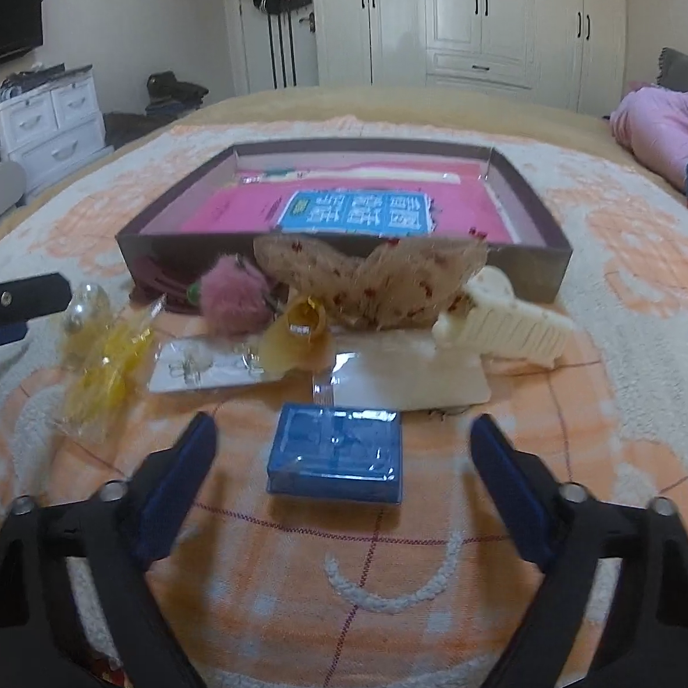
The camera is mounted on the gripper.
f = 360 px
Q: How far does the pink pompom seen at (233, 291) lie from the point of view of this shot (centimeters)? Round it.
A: About 16 cm.
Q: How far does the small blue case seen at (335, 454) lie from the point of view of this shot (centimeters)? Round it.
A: About 10 cm.
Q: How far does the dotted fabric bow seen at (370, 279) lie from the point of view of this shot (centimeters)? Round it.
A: About 13 cm.
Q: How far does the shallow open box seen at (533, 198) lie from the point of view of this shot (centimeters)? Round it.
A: About 24 cm.
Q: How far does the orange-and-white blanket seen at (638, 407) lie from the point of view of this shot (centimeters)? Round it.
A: About 13 cm.
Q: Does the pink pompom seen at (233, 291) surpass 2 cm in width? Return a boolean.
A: True
